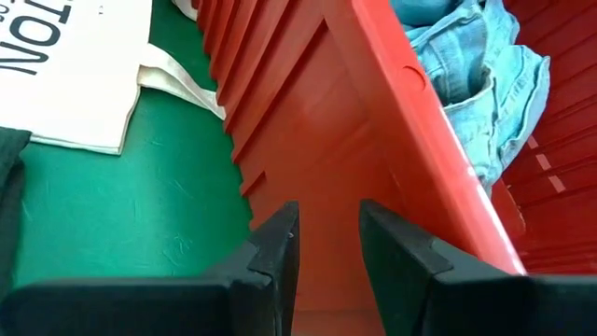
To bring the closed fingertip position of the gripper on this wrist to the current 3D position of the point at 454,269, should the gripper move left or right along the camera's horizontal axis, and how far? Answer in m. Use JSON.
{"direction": "right", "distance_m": 0.021}

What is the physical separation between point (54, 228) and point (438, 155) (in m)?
0.231

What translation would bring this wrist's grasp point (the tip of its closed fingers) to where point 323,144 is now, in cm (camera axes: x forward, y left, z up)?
(3.4, -0.1, 3.0)

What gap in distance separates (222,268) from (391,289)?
4.5 centimetres

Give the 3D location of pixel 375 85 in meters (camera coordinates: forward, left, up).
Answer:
(0.103, -0.026, 0.028)

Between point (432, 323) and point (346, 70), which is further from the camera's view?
point (346, 70)

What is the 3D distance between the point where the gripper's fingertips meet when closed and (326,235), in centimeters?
3.7

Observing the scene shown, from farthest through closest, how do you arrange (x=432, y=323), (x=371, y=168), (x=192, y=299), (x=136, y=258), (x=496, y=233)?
(x=136, y=258)
(x=371, y=168)
(x=496, y=233)
(x=432, y=323)
(x=192, y=299)

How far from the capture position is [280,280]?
62 millimetres

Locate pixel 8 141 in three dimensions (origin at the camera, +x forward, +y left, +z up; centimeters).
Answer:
(19.0, 18.4, 1.8)

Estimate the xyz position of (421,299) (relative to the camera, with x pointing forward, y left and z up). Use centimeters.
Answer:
(6.4, -2.6, -2.8)

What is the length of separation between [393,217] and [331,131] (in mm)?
59

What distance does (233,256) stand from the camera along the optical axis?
65 millimetres

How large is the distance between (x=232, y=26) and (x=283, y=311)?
0.743ft

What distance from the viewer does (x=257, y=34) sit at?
0.649 ft

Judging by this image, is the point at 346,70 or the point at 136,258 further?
the point at 136,258

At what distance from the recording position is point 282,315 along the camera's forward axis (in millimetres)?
67

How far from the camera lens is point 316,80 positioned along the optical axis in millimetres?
142

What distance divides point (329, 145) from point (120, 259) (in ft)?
0.546

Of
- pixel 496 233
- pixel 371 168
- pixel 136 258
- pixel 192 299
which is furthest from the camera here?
pixel 136 258

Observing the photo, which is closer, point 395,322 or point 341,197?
point 395,322

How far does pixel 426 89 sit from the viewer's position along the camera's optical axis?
0.101m

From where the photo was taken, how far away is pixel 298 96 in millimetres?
158

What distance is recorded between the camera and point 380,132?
0.103 m

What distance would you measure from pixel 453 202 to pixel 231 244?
7.44 inches

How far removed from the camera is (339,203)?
135 millimetres

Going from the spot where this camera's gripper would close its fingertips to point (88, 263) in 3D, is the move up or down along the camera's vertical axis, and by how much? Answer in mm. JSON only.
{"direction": "down", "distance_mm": 43}
